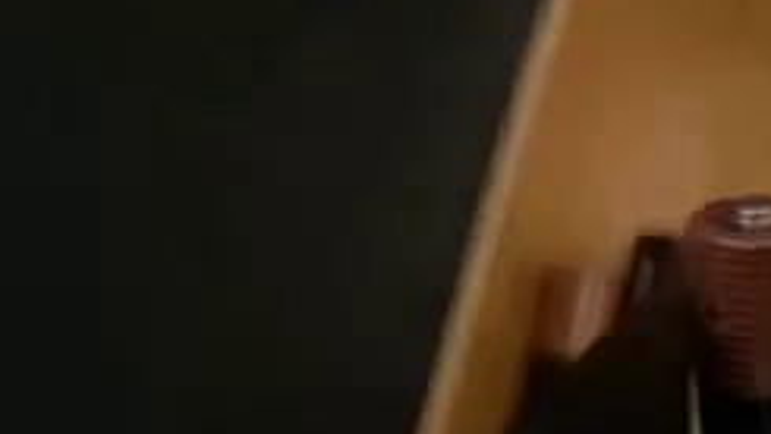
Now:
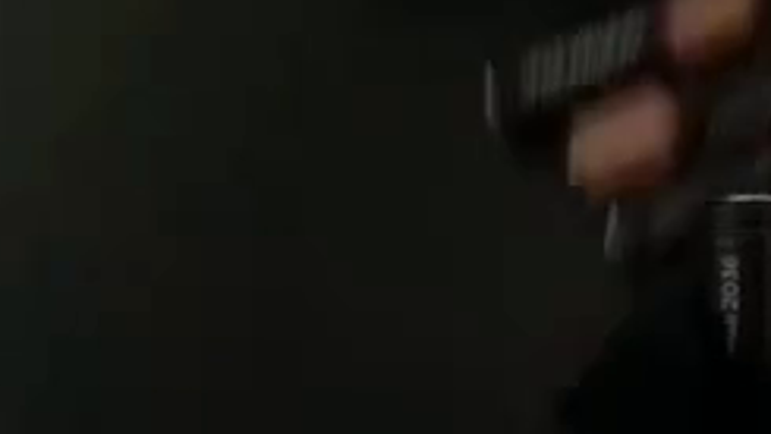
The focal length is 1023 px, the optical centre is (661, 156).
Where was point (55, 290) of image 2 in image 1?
out of view
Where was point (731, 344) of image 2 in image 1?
on the gripper
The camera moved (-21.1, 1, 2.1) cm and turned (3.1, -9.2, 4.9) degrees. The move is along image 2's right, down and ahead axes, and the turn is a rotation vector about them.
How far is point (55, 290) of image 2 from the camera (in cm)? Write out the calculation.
Match in image 1: out of view, so can't triangulate
Estimated depth: about 17.6 cm
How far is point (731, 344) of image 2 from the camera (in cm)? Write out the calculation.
Match in image 1: it moves with the camera, so can't triangulate
Estimated depth: about 9.5 cm
